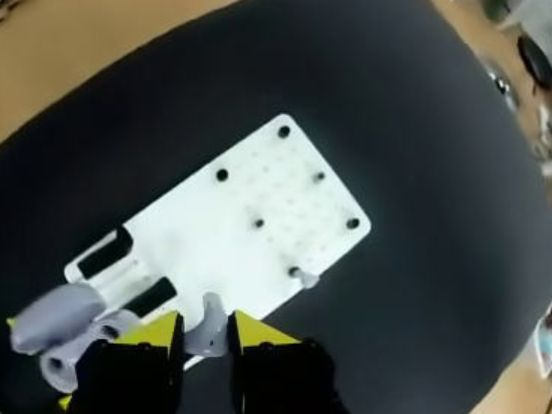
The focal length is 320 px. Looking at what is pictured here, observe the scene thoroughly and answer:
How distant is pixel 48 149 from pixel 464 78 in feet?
1.94

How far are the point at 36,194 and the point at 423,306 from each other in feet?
1.56

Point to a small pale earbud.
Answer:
(207, 303)

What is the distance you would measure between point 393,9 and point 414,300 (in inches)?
16.43

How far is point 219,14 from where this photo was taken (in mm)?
354

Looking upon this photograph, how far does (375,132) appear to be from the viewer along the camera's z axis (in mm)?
361

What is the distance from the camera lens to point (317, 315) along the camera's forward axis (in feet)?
1.05

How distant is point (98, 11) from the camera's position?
3.587 feet

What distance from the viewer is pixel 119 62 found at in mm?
325

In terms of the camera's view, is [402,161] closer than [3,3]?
Yes

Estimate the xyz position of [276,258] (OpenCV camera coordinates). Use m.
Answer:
(0.001, 0.051, 0.315)

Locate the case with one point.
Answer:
(62, 329)

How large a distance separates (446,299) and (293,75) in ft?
1.09

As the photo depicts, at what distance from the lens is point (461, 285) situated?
356mm

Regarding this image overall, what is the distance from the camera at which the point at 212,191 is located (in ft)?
1.03

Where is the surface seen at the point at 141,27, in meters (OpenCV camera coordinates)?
(-0.542, -0.777, 1.115)

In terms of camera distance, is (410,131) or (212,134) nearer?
(212,134)

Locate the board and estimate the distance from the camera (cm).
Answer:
(234, 219), 31.4 cm

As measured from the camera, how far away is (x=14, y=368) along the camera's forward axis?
248mm

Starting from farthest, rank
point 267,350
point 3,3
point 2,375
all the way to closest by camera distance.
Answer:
point 3,3 → point 2,375 → point 267,350
